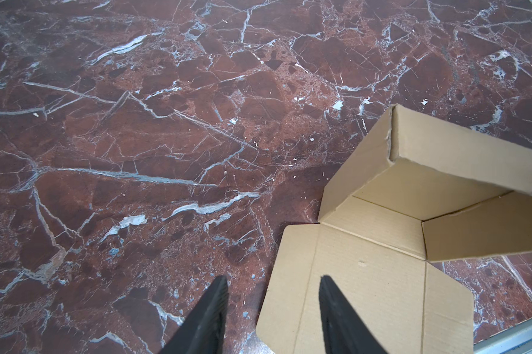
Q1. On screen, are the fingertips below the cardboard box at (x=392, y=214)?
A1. yes

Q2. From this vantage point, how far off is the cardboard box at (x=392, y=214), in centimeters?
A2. 28.0

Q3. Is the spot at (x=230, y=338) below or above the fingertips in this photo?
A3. below

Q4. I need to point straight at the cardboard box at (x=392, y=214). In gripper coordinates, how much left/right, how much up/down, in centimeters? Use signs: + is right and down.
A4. 16.4, 8.7

